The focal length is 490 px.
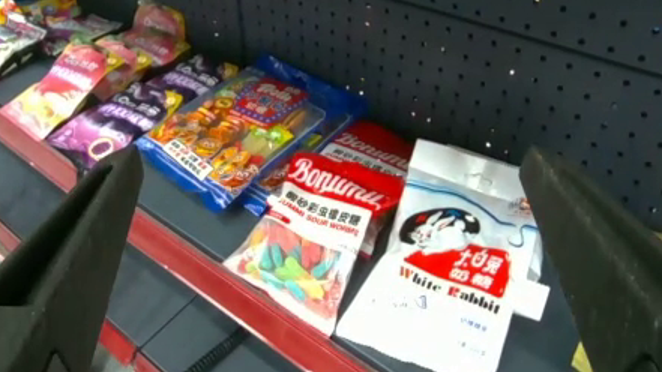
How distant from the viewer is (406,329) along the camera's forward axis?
1.402ft

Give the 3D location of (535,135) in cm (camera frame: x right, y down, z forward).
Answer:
(21.7, -5.4, 54.8)

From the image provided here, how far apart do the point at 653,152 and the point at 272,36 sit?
0.463 m

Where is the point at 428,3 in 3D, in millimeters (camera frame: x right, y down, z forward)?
(100, -190, 520)

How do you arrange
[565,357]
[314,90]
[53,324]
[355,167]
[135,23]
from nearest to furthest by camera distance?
[53,324] < [565,357] < [355,167] < [314,90] < [135,23]

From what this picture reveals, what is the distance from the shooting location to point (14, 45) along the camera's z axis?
72.3 centimetres

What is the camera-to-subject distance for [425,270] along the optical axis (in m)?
0.446

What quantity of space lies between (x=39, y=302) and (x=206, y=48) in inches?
29.97

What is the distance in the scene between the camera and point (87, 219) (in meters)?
0.093

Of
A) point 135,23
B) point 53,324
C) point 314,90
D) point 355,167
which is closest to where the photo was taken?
point 53,324

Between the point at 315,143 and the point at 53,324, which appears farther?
the point at 315,143

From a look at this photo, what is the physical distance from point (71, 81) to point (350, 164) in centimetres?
42.3

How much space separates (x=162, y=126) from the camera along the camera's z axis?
58.7 cm

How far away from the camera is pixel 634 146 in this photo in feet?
1.632

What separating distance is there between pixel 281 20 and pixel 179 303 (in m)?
0.544

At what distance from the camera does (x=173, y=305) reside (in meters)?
0.892

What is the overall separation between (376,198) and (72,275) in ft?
1.356

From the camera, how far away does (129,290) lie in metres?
0.915

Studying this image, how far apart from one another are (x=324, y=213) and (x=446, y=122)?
0.210 meters

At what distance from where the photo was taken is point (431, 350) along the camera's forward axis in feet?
1.375

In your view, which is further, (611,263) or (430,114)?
(430,114)

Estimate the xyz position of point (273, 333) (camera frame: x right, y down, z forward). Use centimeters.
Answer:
(-5.4, 13.9, 46.4)

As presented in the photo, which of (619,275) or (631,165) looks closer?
(619,275)
